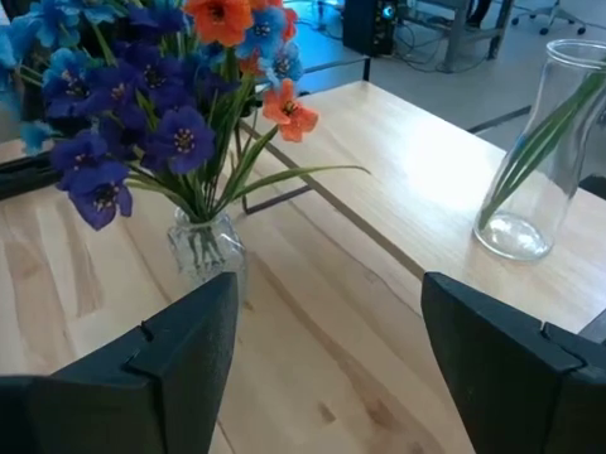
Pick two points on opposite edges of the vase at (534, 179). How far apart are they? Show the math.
Actual size ≈ 15.0 cm
Edge pixels: (501, 255), (595, 42)
Apparent size = √((595 - 501)² + (255 - 42)²) = 233 px
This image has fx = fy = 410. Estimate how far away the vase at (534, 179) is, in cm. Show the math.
Distance from the camera = focal length × actual size / apparent size = 410 × 15.0 / 233 = 26.4 cm
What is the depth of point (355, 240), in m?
0.533
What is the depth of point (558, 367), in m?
0.059
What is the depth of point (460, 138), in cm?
44.2
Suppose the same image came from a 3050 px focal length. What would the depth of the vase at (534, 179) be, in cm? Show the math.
Distance from the camera = focal length × actual size / apparent size = 3050 × 15.0 / 233 = 196.4 cm
